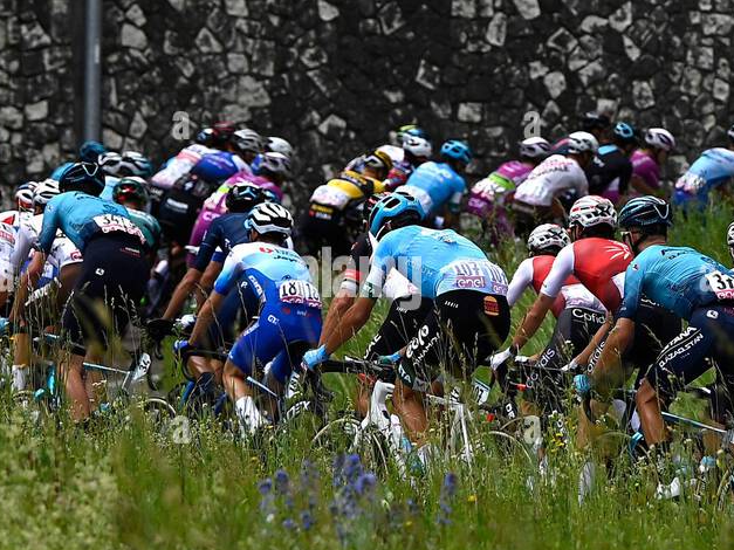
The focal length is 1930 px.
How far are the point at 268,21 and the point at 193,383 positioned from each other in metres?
14.5

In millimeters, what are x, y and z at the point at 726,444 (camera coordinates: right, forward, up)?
(2088, 11212, -983)

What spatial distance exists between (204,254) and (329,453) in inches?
216

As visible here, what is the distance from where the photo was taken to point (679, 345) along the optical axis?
11.8 m

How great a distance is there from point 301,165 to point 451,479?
18547 mm

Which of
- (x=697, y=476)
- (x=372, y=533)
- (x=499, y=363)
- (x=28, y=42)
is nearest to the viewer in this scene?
(x=372, y=533)

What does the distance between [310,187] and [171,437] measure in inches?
688

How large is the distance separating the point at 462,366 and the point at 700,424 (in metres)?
1.47

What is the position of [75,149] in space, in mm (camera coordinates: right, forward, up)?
(-3993, 26515, 1722)

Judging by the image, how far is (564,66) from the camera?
27490mm

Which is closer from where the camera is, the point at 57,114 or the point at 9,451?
the point at 9,451

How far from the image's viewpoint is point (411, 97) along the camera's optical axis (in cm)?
2715

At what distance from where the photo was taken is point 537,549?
24.5 ft

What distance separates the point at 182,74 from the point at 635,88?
21.1ft

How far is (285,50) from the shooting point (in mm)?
27024

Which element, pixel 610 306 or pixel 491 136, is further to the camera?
pixel 491 136

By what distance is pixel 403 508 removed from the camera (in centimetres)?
790

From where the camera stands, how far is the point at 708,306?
1185 cm

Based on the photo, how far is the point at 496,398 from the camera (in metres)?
13.2

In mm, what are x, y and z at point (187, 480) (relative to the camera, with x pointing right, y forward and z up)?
(-788, 8481, -904)

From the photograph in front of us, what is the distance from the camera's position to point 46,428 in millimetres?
9233

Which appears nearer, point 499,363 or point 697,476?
point 697,476

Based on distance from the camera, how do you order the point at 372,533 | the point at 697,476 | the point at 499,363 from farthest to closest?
the point at 499,363
the point at 697,476
the point at 372,533
